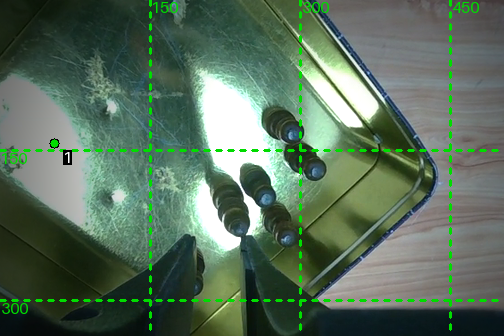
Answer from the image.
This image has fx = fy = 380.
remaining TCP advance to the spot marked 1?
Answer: 5.5 centimeters
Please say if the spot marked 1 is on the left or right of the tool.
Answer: left
